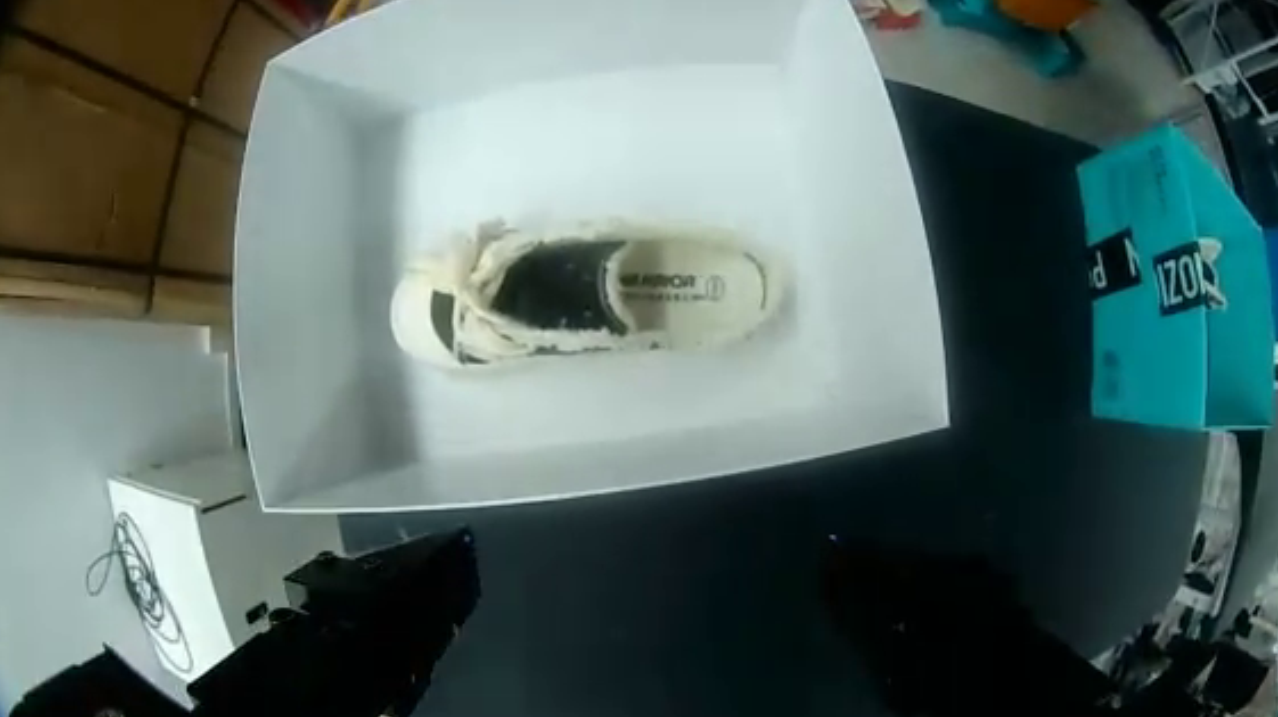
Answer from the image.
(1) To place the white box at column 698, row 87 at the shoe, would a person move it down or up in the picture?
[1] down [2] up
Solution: 1
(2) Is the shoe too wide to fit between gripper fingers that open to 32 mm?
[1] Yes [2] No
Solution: 1
